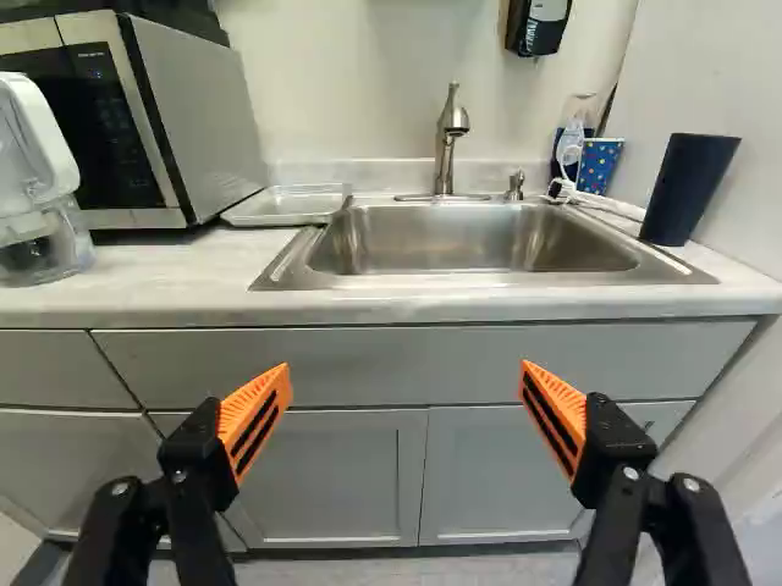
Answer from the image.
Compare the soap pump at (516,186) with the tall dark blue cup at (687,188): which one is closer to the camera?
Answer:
Looks like the tall dark blue cup.
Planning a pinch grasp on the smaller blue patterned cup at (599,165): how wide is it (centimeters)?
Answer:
Just about 8.1 centimeters.
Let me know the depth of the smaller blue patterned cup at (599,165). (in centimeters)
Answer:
Its depth is about 68.8 centimeters.
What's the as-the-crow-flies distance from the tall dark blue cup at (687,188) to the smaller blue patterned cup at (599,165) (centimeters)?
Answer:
About 29.3 centimeters, straight-line.
